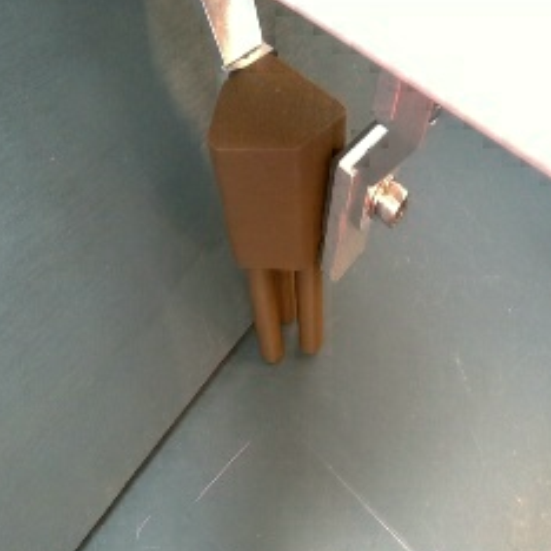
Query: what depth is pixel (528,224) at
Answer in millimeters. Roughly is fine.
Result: About 237 mm
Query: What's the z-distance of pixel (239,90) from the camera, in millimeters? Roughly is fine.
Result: About 126 mm
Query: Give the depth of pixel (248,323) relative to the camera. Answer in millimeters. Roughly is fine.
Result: About 187 mm
